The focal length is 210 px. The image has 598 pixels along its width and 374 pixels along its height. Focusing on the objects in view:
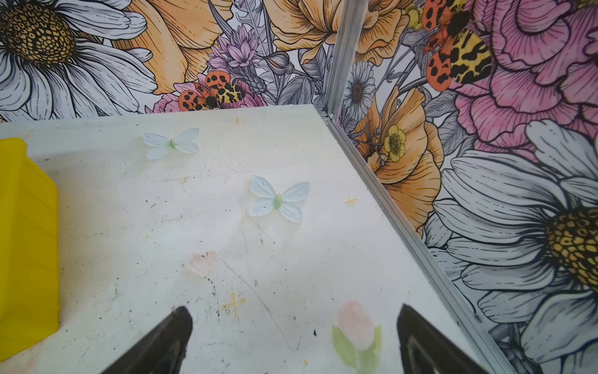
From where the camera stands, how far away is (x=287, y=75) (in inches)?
20.48

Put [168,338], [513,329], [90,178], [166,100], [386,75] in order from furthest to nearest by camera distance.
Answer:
[166,100]
[386,75]
[90,178]
[513,329]
[168,338]

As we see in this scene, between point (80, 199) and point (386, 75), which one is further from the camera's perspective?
point (386, 75)

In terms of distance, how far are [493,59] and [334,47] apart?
34.3 centimetres

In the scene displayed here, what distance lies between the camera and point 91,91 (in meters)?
0.426

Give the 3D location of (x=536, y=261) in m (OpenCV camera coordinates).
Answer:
(0.279, 0.069, 0.240)

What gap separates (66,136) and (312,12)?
536 millimetres

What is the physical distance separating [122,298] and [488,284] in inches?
18.49

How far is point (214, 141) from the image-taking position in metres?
0.428

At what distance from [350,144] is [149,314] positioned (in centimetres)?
50.7

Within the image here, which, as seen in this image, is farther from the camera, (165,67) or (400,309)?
(165,67)

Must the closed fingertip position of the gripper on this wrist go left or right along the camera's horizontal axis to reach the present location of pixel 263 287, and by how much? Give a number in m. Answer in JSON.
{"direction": "left", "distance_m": 0.036}

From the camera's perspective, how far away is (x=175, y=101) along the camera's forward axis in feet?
1.596

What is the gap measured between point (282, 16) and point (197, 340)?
0.541 metres

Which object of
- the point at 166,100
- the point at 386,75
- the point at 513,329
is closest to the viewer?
the point at 513,329

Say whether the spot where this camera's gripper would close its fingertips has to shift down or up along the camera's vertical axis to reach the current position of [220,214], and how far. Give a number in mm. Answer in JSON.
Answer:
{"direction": "up", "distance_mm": 25}

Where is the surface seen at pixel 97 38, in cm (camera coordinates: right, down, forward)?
(-35.2, -26.7, 37.6)

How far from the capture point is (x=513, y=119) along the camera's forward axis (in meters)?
0.240

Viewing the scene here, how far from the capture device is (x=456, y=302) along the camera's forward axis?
30.2 cm

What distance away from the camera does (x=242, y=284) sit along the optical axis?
0.855ft

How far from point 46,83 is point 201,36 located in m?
0.301

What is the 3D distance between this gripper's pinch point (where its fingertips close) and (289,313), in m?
0.170

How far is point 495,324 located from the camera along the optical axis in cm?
28.9

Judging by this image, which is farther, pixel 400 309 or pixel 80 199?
pixel 80 199

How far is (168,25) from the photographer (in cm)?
39.2

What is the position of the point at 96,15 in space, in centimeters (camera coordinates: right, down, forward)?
(-33.4, -28.9, 35.6)

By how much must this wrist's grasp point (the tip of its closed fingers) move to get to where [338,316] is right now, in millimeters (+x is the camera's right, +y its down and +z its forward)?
(55, 83, 154)
